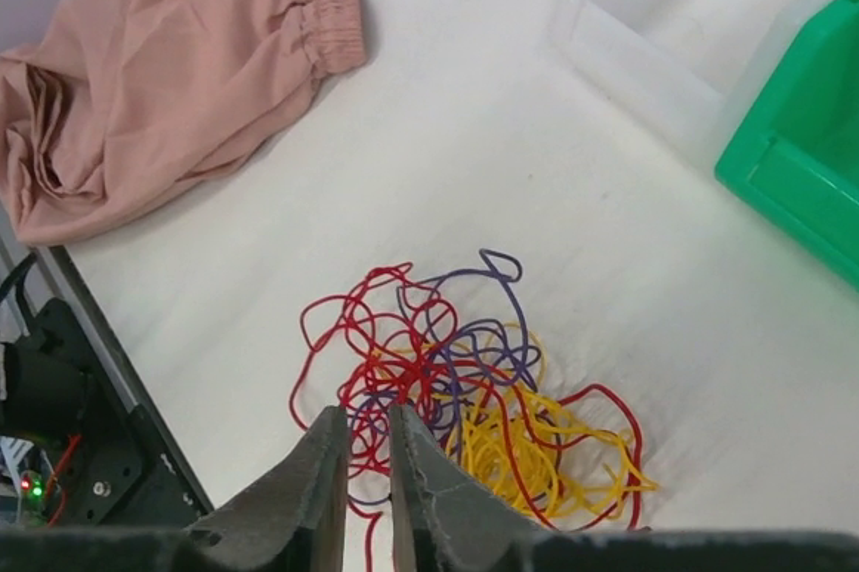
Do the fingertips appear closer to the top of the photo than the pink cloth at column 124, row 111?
no

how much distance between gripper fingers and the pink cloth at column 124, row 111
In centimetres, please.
42.9 centimeters

